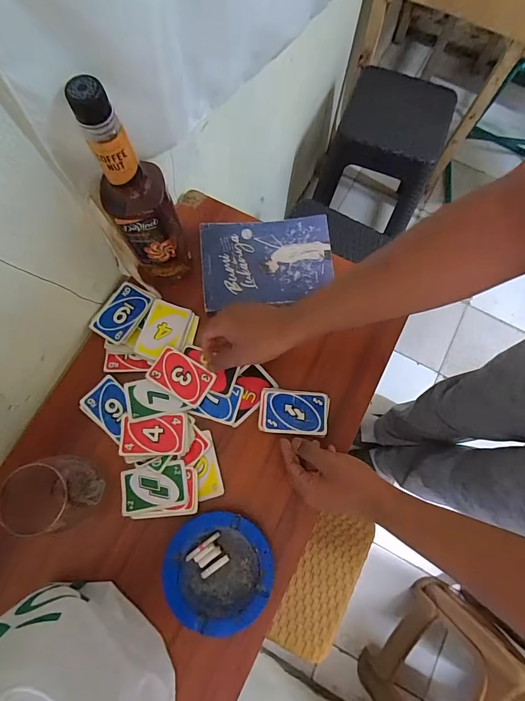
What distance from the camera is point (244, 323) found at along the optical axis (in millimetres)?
430

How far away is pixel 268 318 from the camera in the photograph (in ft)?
1.384

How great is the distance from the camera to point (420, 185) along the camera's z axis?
136.7 cm

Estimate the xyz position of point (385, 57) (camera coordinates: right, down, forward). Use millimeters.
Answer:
(544, -1291, 1610)

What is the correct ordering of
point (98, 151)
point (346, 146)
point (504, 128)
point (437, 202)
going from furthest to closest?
1. point (504, 128)
2. point (437, 202)
3. point (346, 146)
4. point (98, 151)

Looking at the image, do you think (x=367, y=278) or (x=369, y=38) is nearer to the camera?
(x=367, y=278)

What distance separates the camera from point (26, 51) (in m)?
0.262

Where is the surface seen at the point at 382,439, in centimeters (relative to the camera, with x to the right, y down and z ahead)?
(36.0, 26.7, 109.1)

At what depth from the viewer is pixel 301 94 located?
117.8 cm

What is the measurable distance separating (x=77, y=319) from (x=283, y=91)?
1.073 meters

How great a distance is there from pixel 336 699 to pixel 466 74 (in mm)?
2359

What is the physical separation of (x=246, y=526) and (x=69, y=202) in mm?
429

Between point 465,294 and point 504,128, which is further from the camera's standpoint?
point 504,128

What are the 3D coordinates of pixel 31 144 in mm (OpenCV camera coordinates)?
(-204, -182, 322)

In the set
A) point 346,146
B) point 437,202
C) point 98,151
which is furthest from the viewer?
point 437,202

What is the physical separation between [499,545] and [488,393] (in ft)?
1.155

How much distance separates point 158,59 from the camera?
1.103 feet

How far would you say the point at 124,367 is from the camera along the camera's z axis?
0.519 metres

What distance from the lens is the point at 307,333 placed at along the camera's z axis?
0.396 m

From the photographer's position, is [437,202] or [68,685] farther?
[437,202]

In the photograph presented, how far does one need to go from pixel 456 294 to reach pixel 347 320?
4.14 inches

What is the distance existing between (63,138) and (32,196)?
0.211 ft

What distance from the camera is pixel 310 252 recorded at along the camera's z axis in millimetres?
545
